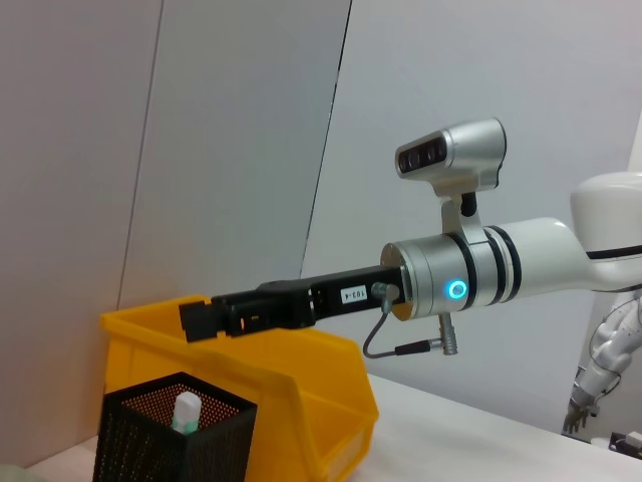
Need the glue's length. 26 millimeters
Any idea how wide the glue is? 16 millimeters
